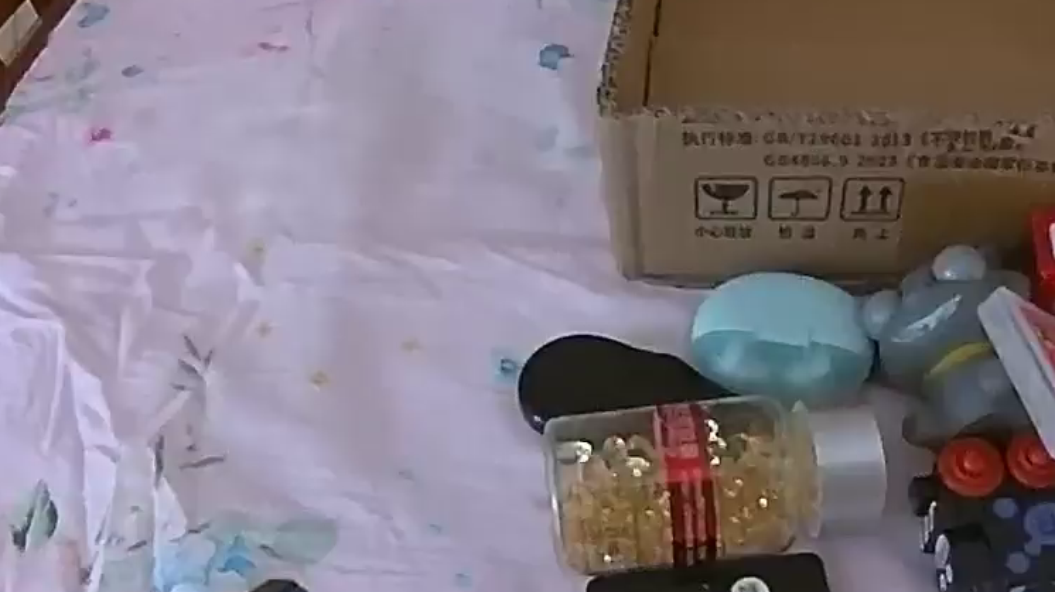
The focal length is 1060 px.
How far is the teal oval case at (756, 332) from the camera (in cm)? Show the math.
True span ≈ 6.0 cm
Endpoints: (691, 320), (874, 354)
Span in the image = √((874 - 691)² + (354 - 320)²) = 186 px
Depth = focal length × true span / span in the image = 1060 × 6.0 / 186 = 34.2 cm
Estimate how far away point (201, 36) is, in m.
0.487
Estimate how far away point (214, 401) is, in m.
0.339
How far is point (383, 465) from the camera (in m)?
0.327
